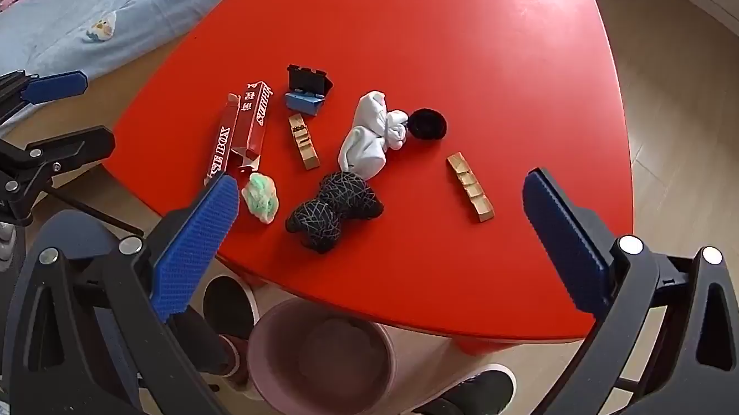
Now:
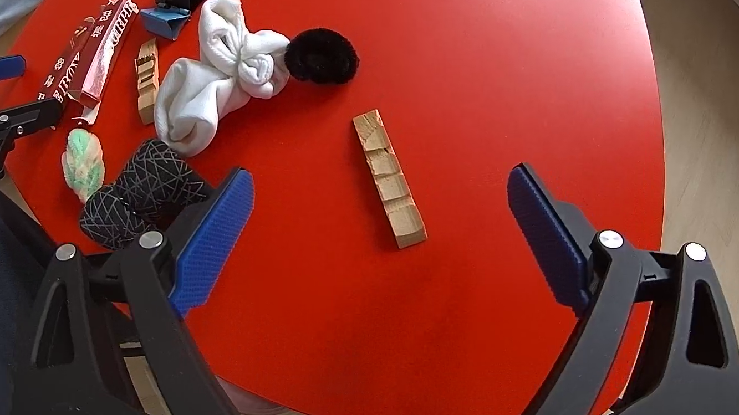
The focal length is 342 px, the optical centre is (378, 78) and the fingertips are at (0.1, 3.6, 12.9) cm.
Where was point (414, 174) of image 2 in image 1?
[486, 183]
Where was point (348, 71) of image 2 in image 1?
[443, 132]
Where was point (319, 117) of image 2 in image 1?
[426, 158]
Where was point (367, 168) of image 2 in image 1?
[459, 182]
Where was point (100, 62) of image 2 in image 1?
[254, 129]
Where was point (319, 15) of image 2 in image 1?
[414, 98]
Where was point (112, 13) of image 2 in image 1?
[255, 94]
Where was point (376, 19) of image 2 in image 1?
[450, 101]
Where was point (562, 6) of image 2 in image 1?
[562, 85]
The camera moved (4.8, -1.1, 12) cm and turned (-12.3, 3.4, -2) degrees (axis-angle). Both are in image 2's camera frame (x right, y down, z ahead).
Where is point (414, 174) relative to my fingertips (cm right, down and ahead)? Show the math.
In image 1: (486, 183)
Lens distortion: too large to triangulate
Depth ≈ 13.7 cm
Right of the camera ≈ 1.5 cm
Down from the camera ≈ 4.0 cm
From the fingertips = (right, down, depth) - fingertips = (1.5, 4.0, 13.7) - (0.1, 3.6, 12.9) = (1.4, 0.4, 0.8) cm
If I closed now, would that point be between the fingertips? maybe
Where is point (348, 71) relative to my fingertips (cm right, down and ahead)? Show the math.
In image 1: (443, 132)
Lens distortion: small
Without the rotation = (443, 132) rotated by (12.3, -3.4, 2) degrees = (421, 60)
Parallax in x = 421 - 348 = 73 px
Pixels from centre = 421 - 378 = 43 px
Depth = (focal length × move right - pixels from centre × move ahead) / parallax = (342 × 4.8 - 43 × 12) / 73 = (1641.6 - 516) / 73 = 1125.6 / 73 = 15.4 cm
Right of the camera = (x - centre x) × depth / focal length = (348 - 378) × 15.4 / 342 = -1.4 cm
Down from the camera = (y - centre y) × depth / focal length = (71 - 78) × 15.4 / 342 = -0.3 cm
From the fingertips = (right, down, depth) - fingertips = (-1.4, -0.3, 15.4) - (0.1, 3.6, 12.9) = (-1.5, -3.9, 2.5) cm
If I closed now, would that point be between the fingertips? no
